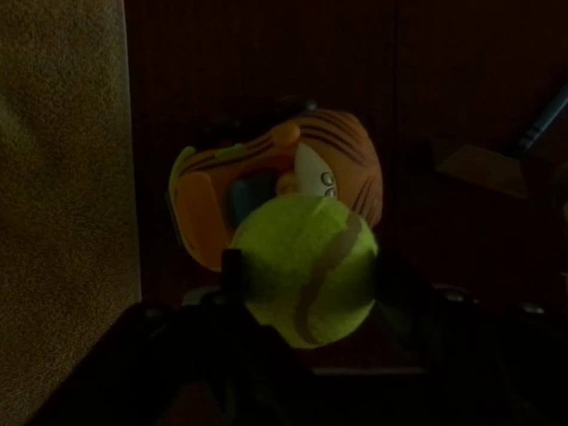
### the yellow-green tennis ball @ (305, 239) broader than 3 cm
yes

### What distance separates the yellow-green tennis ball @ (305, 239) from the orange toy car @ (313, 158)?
about 6.7 cm

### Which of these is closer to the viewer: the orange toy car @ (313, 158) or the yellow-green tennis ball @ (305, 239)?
the yellow-green tennis ball

